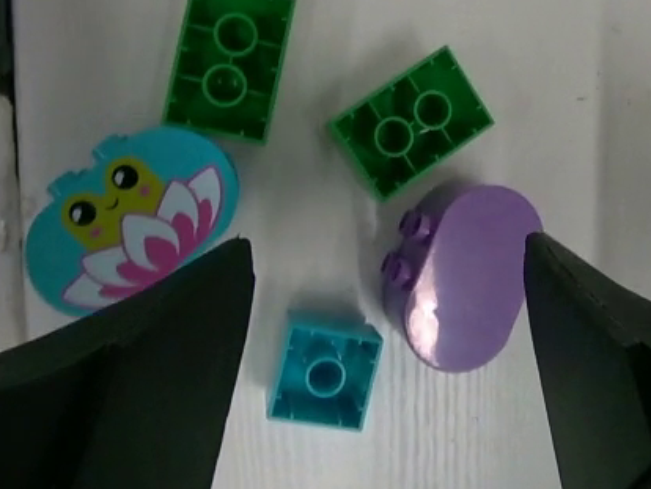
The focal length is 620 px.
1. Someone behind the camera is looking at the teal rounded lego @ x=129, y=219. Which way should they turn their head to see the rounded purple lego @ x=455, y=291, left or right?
right
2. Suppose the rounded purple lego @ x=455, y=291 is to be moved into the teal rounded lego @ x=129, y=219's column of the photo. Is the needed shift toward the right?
no
